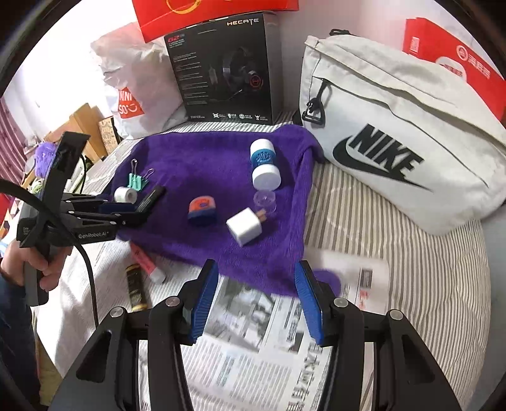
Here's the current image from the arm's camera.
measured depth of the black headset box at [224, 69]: 0.28 m
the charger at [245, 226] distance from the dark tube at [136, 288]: 0.15 m
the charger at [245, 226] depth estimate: 0.20 m
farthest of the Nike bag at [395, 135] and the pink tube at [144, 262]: the pink tube
